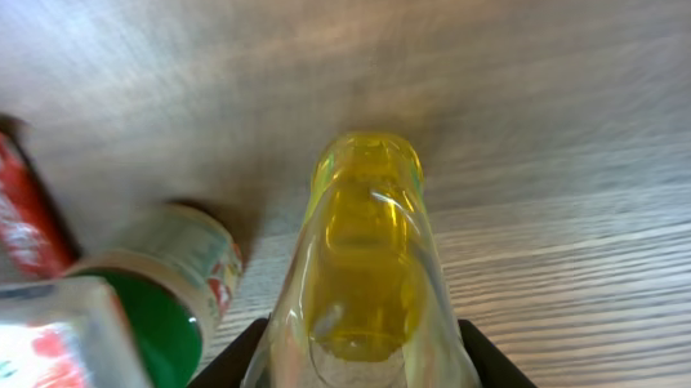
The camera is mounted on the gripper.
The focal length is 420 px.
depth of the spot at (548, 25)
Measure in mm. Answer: 169 mm
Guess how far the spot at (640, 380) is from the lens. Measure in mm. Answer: 247 mm
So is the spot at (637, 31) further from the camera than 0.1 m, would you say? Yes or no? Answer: Yes
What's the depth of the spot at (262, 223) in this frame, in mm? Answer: 222 mm
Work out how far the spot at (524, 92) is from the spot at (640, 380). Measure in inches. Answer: 7.8 in
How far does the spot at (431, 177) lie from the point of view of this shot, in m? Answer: 0.202 m
